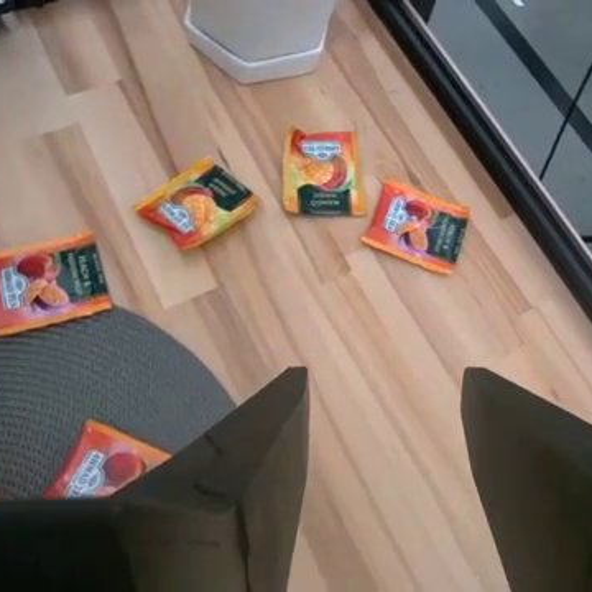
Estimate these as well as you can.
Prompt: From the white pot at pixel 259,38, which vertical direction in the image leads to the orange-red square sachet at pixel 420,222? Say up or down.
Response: down

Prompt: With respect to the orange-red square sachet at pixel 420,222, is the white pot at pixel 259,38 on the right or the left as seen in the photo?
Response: left

